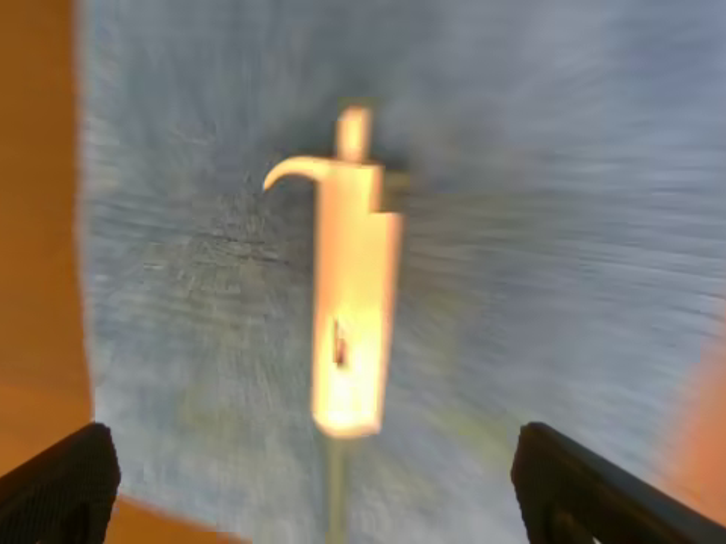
Prompt: Do we move right or left to line up with the blue cloth at pixel 555,227?
Response: right

Prompt: Is it a move to the right to line the TCP up with the pipette at pixel 351,304? Return a boolean.
Response: true

Prompt: If we only count the gripper's forward direction, how far is the blue cloth at pixel 555,227 from the fingertips?
Response: about 12.5 cm

Prompt: How far past the fingertips, in the pointing direction, is the pipette at pixel 351,304?
Response: about 11.6 cm

